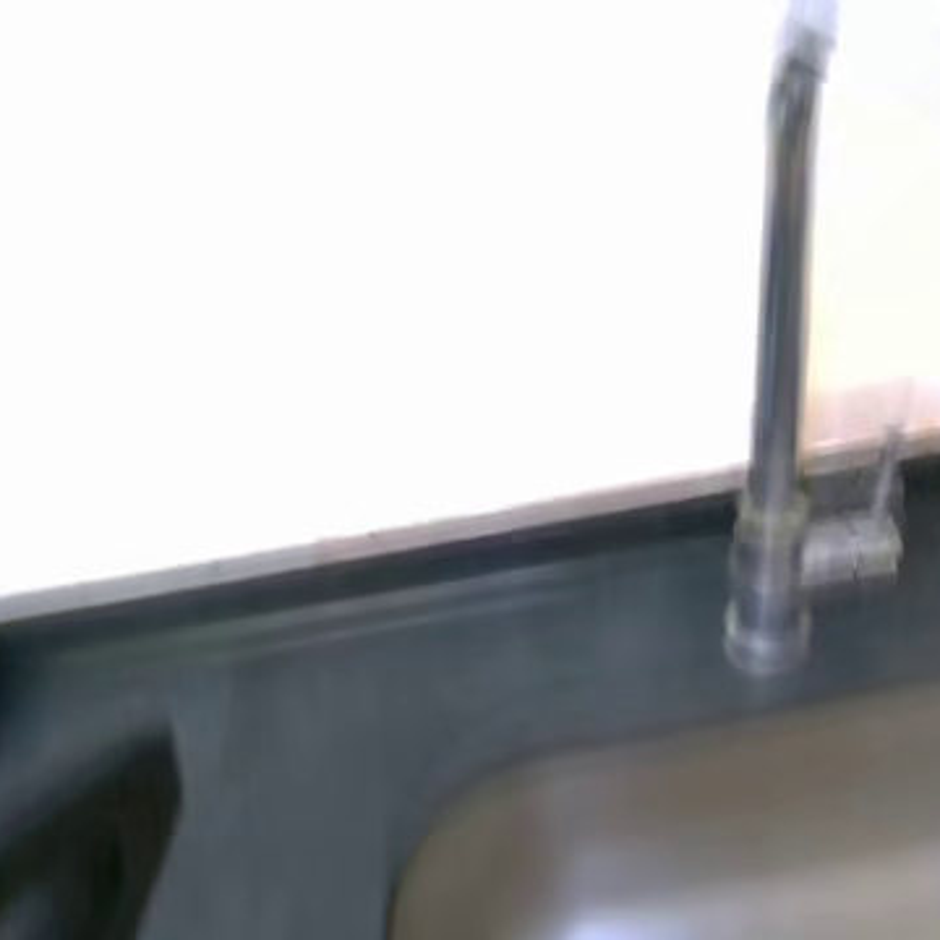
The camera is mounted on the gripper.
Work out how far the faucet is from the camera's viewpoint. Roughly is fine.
51 centimeters

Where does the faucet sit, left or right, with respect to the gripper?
Right

